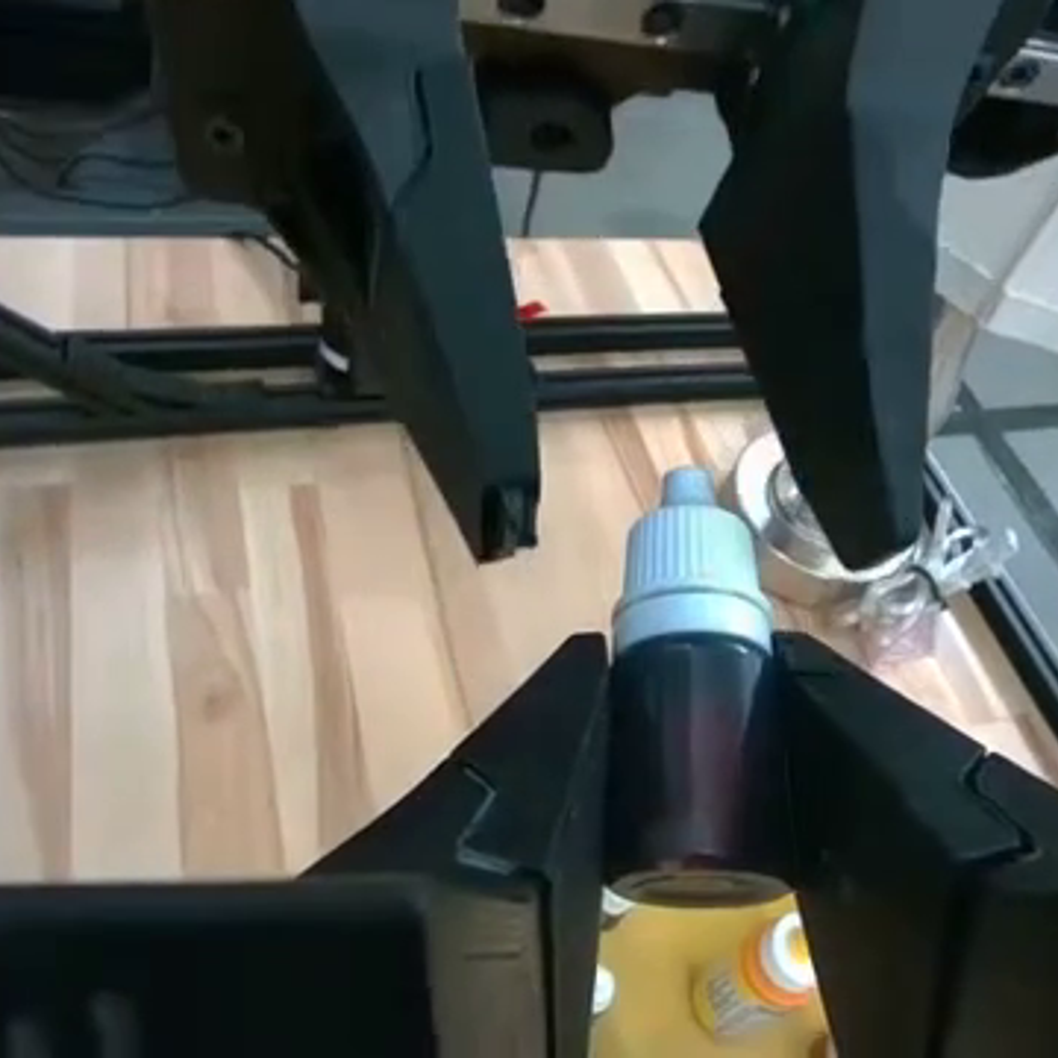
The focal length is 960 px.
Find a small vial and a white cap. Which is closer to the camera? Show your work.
Small vial: pixel (753, 985), depth ≈ 38.0 cm
White cap: pixel (689, 592), depth ≈ 9.9 cm
Depths: 9.9 < 38.0
Closer: white cap
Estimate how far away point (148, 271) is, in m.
0.641
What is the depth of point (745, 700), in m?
0.092
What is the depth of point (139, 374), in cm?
54.3
